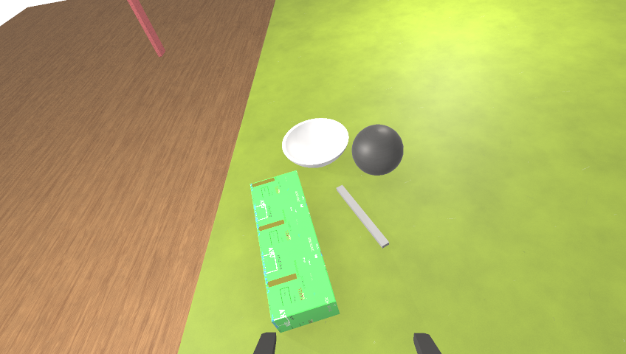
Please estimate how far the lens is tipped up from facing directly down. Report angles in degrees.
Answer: 42
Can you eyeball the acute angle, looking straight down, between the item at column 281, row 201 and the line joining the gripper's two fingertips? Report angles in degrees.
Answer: 75
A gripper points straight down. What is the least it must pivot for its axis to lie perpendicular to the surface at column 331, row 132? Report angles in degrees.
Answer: 53
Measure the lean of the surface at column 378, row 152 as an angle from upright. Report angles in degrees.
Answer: 40
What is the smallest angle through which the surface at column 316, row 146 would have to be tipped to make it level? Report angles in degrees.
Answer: 1
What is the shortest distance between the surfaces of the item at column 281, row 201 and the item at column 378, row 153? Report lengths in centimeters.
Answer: 7.6
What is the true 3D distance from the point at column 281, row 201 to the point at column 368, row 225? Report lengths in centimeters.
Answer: 10.8
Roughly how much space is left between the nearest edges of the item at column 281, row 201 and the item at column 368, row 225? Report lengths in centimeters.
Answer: 4.4
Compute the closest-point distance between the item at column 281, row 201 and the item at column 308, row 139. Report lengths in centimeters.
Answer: 1.6
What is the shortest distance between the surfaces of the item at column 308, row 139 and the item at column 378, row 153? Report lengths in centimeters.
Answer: 1.1
